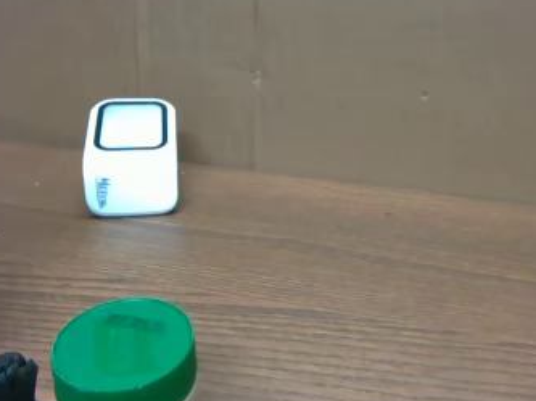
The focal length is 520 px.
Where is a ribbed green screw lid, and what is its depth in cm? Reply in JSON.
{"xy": [126, 343], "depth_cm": 24.7}
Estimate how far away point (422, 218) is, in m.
0.571
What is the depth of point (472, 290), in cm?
45.1
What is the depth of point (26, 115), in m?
0.695
